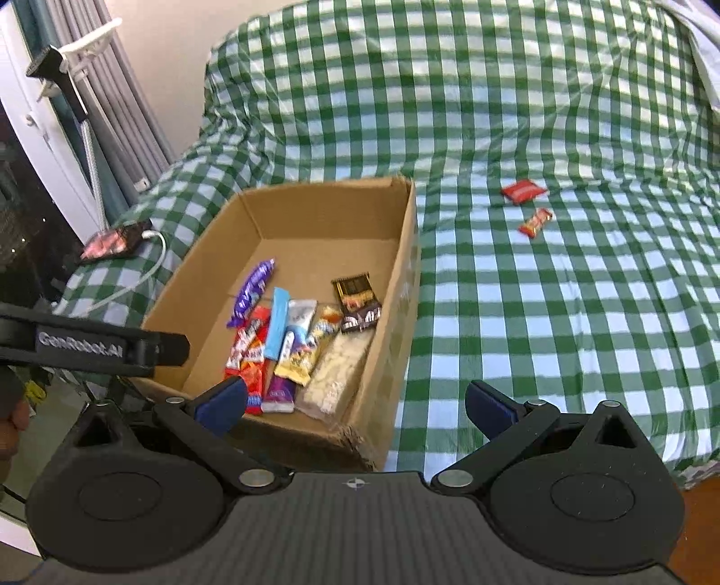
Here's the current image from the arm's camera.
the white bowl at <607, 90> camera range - Not in frame
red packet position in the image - <524, 191>
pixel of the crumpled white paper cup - Not in view
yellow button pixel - No yellow button visible
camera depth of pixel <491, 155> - 23.5 in
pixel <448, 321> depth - 16.2 in
